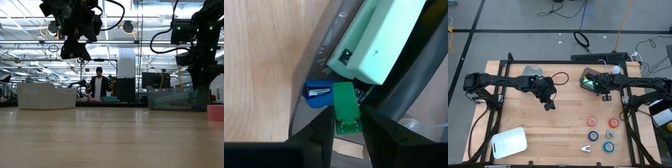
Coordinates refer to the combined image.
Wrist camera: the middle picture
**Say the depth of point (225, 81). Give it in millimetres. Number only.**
129

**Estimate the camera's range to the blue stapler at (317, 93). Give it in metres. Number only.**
0.143

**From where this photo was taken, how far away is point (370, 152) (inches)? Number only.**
3.4

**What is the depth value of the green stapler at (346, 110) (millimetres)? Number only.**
100

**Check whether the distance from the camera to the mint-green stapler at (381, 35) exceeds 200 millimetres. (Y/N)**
N.

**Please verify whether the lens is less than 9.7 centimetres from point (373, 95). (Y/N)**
N.

